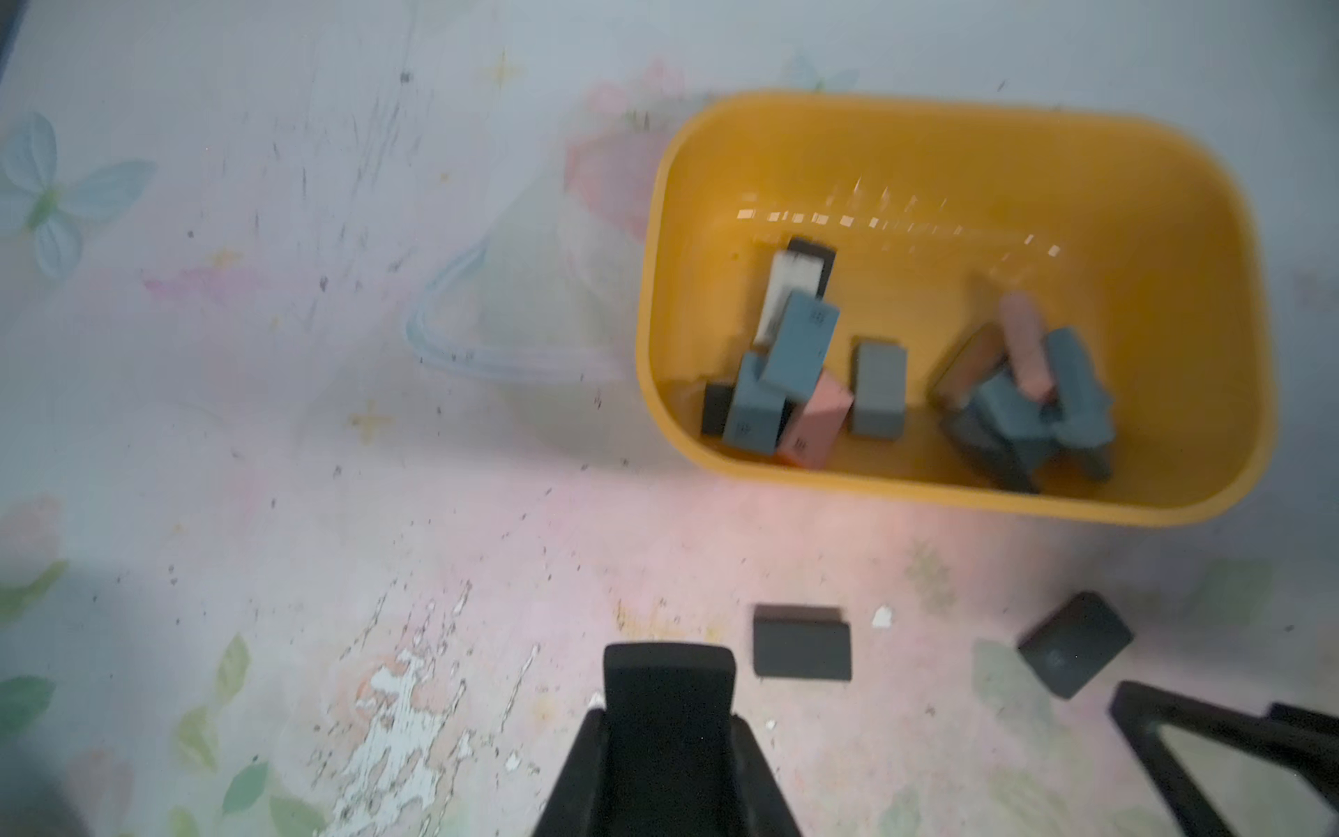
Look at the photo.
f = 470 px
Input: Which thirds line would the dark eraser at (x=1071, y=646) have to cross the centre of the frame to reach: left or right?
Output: left
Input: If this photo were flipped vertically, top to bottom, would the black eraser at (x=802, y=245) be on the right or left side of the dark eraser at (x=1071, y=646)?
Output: left
